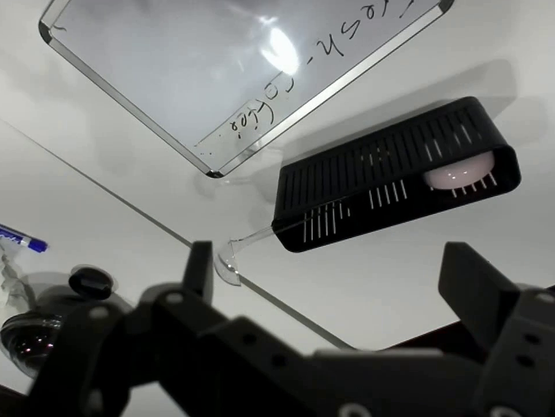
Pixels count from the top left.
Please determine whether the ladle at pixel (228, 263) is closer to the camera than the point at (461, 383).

no

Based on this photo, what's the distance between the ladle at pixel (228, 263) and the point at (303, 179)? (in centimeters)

26.3 cm

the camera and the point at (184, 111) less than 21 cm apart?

no

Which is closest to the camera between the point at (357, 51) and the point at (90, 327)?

the point at (90, 327)

